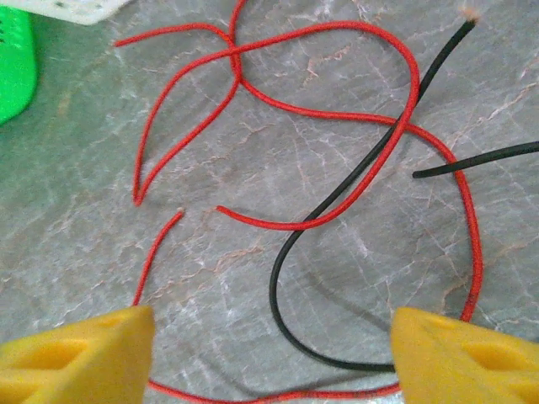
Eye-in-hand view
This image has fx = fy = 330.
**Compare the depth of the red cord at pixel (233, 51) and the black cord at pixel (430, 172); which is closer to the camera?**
The black cord.

